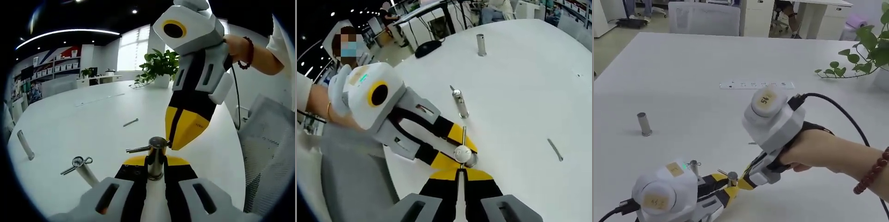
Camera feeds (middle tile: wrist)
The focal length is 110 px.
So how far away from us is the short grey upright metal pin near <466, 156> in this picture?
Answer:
10.8cm.
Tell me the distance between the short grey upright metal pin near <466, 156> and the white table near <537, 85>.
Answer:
22.5cm.
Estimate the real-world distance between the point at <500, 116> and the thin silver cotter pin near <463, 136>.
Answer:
9.2cm.
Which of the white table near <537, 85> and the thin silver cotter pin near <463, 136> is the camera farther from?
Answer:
The white table.
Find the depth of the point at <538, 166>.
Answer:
11.5cm.
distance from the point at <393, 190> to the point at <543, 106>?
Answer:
38.1cm.
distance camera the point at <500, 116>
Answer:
18.2cm.
